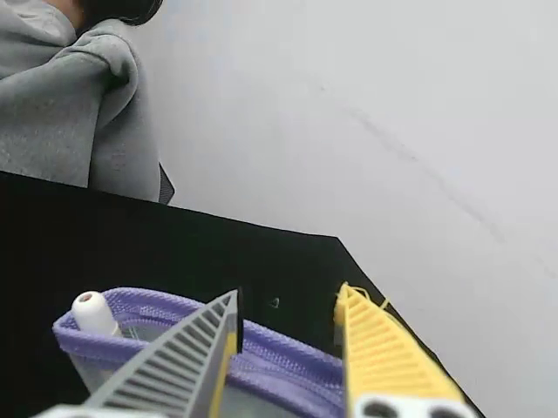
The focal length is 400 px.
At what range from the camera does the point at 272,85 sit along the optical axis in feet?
3.274

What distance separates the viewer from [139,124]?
553 mm

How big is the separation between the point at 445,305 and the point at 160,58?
3.766 ft

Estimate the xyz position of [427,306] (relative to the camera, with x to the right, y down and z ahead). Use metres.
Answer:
(0.280, 0.181, 0.708)

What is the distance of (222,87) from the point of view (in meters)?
1.124

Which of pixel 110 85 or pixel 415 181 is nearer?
pixel 110 85

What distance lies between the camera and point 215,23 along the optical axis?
116.1cm

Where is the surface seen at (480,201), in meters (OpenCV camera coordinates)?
(0.353, -0.007, 0.667)

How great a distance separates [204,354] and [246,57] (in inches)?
42.13

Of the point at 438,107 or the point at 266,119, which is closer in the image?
the point at 438,107

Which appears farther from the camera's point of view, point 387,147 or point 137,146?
point 387,147

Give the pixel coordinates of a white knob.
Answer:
[91, 312]

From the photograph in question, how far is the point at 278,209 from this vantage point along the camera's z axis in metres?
0.954

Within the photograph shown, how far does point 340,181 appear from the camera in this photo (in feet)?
2.779

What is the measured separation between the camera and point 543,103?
0.628m

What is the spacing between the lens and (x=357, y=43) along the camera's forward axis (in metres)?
0.849

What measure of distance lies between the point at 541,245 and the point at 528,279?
0.193 ft

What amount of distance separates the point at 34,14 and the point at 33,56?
0.294 feet
